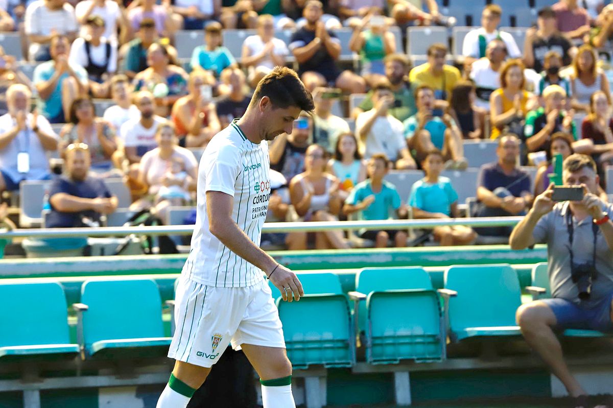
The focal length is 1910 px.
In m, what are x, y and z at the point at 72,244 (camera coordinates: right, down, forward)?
(-1.75, 0.31, 14.24)

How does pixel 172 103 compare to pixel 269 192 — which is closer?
pixel 269 192

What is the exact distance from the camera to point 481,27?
2439cm

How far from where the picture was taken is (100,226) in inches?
589

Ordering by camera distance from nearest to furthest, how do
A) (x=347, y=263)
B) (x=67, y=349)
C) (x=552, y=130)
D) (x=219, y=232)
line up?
(x=219, y=232), (x=67, y=349), (x=347, y=263), (x=552, y=130)

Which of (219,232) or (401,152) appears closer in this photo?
(219,232)

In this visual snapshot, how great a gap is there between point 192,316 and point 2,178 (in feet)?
28.5

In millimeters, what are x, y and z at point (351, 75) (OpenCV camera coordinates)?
(496, -1411, 20891)

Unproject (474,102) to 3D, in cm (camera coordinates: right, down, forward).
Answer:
(180, -109, 2045)

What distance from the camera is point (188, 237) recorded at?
49.9 ft

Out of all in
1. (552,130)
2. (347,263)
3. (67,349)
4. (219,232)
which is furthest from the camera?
(552,130)

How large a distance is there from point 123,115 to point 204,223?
10.9 metres

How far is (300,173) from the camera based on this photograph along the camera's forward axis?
17.1 m

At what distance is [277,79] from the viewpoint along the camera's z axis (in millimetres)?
7820

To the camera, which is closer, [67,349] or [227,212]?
[227,212]

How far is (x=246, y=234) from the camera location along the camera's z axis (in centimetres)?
806

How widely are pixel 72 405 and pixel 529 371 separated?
10.5 feet

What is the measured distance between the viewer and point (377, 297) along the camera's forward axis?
485 inches

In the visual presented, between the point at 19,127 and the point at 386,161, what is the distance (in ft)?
11.1

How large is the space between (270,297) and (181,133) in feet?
33.8

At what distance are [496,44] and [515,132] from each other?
7.41ft

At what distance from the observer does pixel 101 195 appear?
15.2 m

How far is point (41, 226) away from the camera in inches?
617
